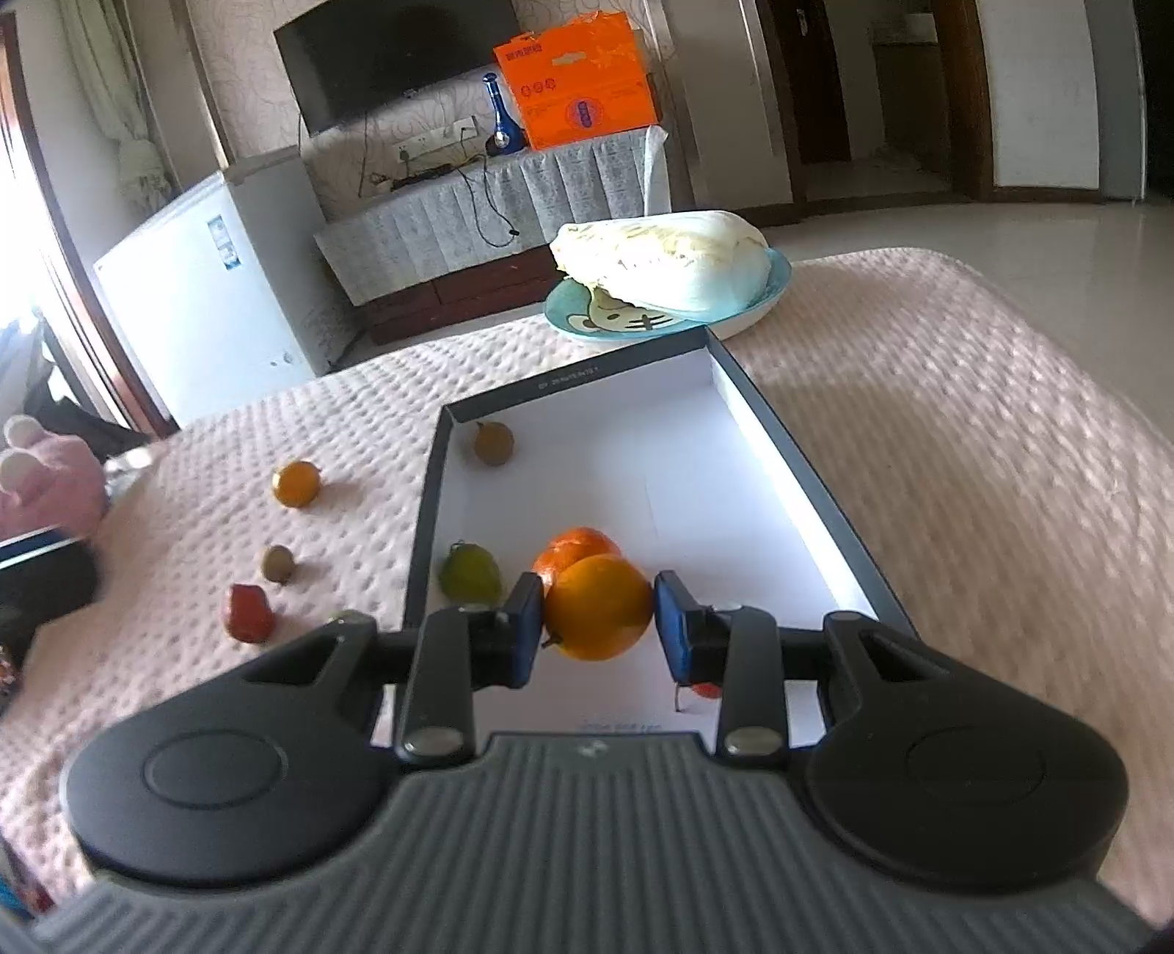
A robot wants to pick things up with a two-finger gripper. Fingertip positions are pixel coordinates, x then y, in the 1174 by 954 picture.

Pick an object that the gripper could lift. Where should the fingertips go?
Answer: [[226, 655], [283, 588]]

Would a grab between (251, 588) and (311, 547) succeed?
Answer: Yes

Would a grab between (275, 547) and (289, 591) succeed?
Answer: Yes

